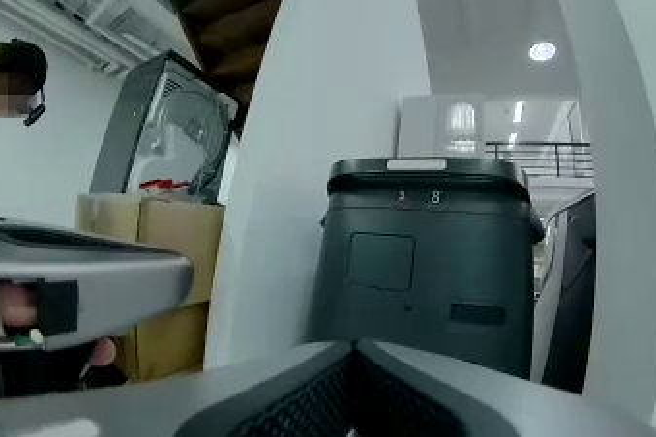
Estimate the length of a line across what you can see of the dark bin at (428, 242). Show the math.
Real size ≈ 48.6 cm
Edge pixels: (324, 240), (531, 271)
Apparent size = √((531 − 324)² + (271 − 240)²) = 209 px
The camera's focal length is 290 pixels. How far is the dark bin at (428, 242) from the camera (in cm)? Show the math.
Distance = focal length × real size ÷ apparent size = 290 × 48.6 ÷ 209 = 67.4 cm
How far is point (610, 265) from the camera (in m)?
0.370
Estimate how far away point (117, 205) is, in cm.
62.8
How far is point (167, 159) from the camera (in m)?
1.306
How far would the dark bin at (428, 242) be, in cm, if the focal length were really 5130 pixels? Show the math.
Distance = focal length × real size ÷ apparent size = 5130 × 48.6 ÷ 209 = 1192.9 cm
